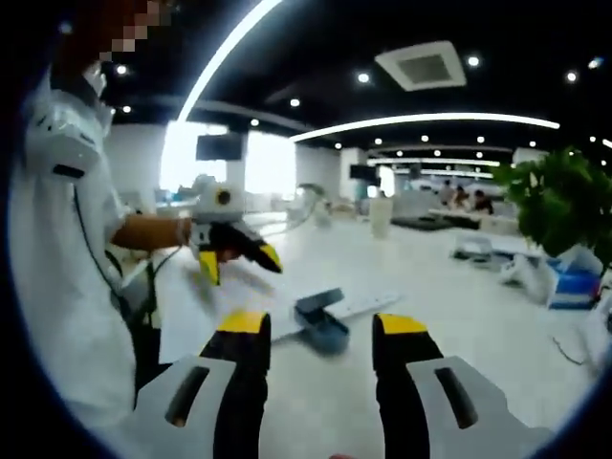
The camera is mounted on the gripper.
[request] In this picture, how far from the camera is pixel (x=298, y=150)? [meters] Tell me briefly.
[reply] About 5.65 m from the camera.
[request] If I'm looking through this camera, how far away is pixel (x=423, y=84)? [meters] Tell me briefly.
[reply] The camera is 2.14 m from pixel (x=423, y=84).
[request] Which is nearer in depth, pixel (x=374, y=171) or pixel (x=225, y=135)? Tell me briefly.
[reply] Pixel (x=225, y=135) is the nearer one.
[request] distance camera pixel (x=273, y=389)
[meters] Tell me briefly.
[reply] Roughly 0.10 m from the viewpoint.
